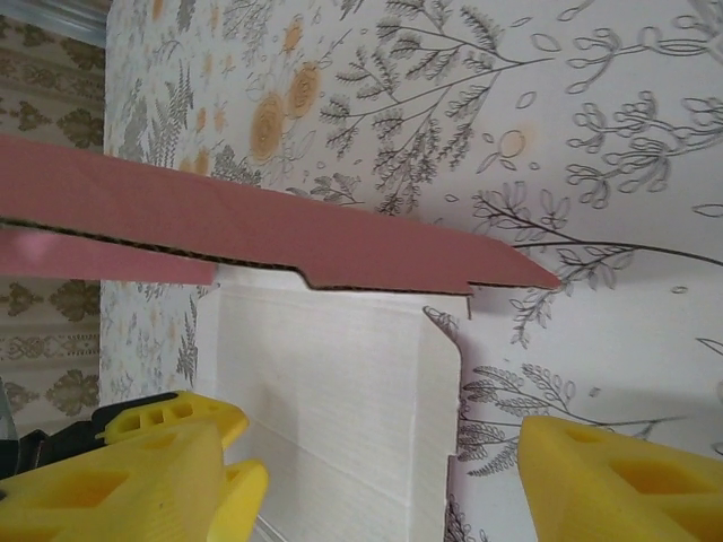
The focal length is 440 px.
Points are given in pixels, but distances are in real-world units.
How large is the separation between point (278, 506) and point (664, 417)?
203 millimetres

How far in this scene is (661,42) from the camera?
4.34 inches

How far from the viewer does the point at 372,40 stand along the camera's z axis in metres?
0.20

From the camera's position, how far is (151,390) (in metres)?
0.43

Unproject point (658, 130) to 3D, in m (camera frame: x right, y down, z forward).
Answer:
(0.074, -0.035, 0.110)

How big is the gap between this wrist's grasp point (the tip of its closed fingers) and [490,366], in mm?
65

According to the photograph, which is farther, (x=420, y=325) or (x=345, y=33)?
(x=345, y=33)

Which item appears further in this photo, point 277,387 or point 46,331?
point 46,331

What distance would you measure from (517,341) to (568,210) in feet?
0.14

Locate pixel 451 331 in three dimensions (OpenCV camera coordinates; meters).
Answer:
(0.031, 0.022, 0.157)

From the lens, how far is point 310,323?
22.3cm

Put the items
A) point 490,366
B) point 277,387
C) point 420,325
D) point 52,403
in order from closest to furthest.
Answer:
point 490,366 < point 420,325 < point 277,387 < point 52,403

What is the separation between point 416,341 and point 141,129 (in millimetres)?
466

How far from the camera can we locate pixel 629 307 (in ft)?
0.37

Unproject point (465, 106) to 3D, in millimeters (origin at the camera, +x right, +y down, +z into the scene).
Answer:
(36, -58, 156)

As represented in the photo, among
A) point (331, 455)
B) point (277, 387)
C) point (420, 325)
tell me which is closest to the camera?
point (420, 325)

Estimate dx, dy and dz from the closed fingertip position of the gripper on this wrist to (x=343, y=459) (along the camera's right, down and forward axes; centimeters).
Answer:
(-1.1, 4.9, 10.5)

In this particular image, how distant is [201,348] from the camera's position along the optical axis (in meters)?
0.33

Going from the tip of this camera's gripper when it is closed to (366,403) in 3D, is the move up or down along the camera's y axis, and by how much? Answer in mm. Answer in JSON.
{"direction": "down", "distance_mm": 21}

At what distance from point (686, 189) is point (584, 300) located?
0.04m

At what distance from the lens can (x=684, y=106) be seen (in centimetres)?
10.6

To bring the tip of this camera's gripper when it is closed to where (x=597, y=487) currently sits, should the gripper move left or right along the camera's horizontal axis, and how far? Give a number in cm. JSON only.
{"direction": "right", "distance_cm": 3.3}

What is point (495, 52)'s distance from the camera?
0.15m

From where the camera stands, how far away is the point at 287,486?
0.23m

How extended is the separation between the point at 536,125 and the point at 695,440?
94mm

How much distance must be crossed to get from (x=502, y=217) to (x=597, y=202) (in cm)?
3.0

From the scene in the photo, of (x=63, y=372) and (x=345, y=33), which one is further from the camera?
(x=63, y=372)
